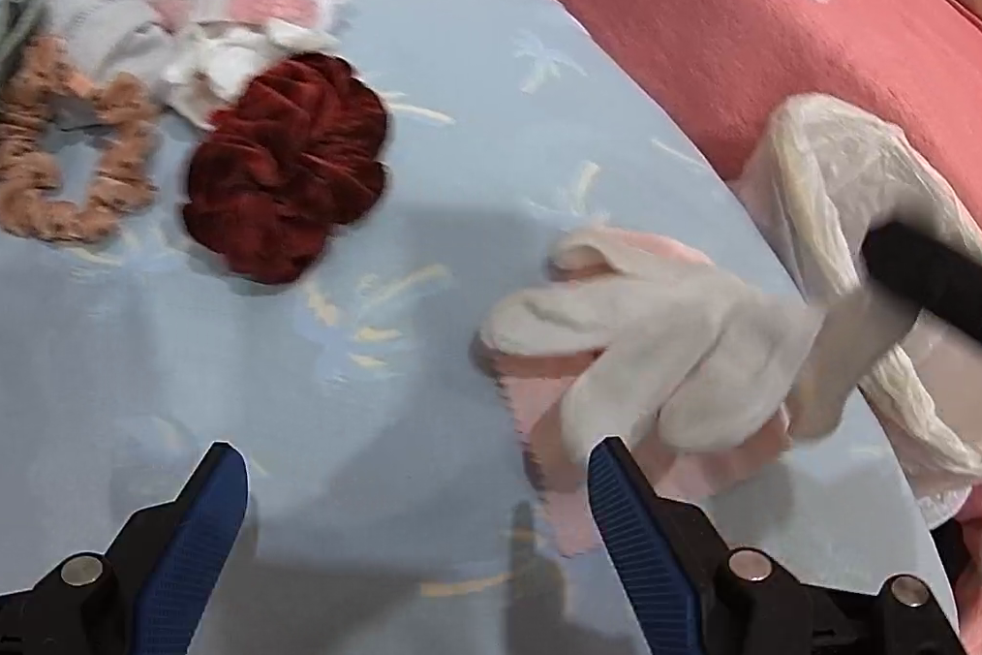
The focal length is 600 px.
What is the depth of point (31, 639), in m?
0.06
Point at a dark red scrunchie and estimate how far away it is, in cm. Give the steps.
Pixel: (285, 167)
Opposite edges: (229, 107), (340, 224)
Size in the image = √((340 - 229)² + (224 - 107)²) = 161 px
Physical size ≈ 4.8 cm
Depth = focal length × physical size / size in the image = 600 × 4.8 / 161 = 17.9 cm
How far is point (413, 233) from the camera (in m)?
0.20
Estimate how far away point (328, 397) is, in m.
0.17
